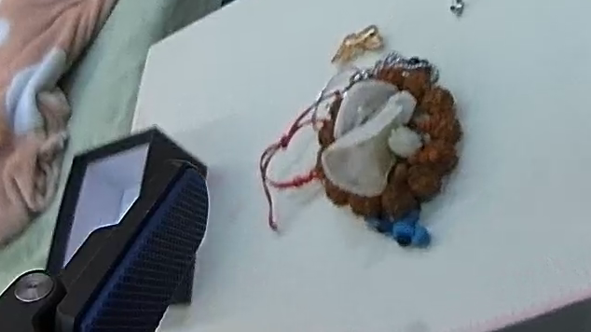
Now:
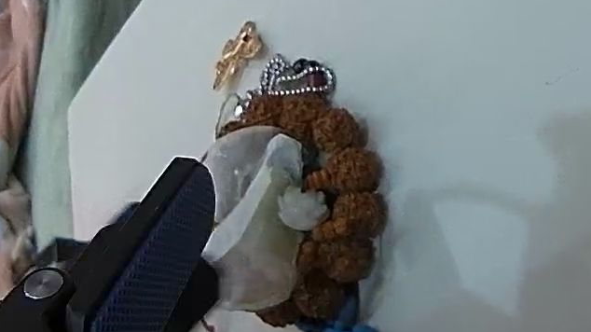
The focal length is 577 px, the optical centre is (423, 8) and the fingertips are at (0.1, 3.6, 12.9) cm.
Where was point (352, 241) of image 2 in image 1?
[436, 168]
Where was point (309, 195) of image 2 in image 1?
[416, 132]
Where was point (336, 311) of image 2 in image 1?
[407, 212]
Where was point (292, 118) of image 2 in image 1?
[412, 85]
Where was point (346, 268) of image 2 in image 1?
[424, 185]
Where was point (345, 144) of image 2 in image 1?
[446, 109]
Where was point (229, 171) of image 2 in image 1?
[354, 107]
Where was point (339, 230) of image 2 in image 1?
[431, 158]
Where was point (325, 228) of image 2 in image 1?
[420, 155]
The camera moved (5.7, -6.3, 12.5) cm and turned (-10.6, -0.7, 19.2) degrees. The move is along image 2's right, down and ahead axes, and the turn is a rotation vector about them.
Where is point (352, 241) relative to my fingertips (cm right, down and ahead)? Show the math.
Match in image 1: (436, 168)
Lens distortion: noticeable, but triangulation still works here
Corrected for the turn = (436, 168) rotated by (10.6, 0.7, -19.2) degrees = (475, 46)
Disparity in y = 46 − 241 = -195 px
Pixels from centre = 46 − 8 = 38 px
Depth = (focal length × move down − pixels from centre × move ahead) ÷ disparity = (577 × (-6.3) − 38 × 12.5) ÷ (-195) = (-3635.1 − 475) ÷ (-195) = -4110.1 ÷ (-195) = 21.1 cm
Right of the camera ≈ -2.7 cm
Down from the camera ≈ 9.1 cm
From the fingertips = (right, down, depth) − fingertips = (-2.7, 9.1, 21.1) − (0.1, 3.6, 12.9) = (-2.8, 5.5, 8.2) cm
Would the fingertips close on that exact spot? no
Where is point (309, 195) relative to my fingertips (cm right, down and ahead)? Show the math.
Match in image 1: (416, 132)
Lens distortion: small
Corrected for the turn = (416, 132) rotated by (10.6, 0.7, -19.2) degrees = (446, 20)
Disparity in y = 20 − 195 = -175 px
Pixels from centre = 20 − 8 = 12 px
Depth = (focal length × move down − pixels from centre × move ahead) ÷ disparity = (577 × (-6.3) − 12 × 12.5) ÷ (-175) = (-3635.1 − 150) ÷ (-175) = -3785.1 ÷ (-175) = 21.6 cm
Right of the camera ≈ -4.5 cm
Down from the camera ≈ 7.4 cm
From the fingertips = (right, down, depth) − fingertips = (-4.5, 7.4, 21.6) − (0.1, 3.6, 12.9) = (-4.6, 3.8, 8.7) cm
Would the fingertips close on that exact spot? no
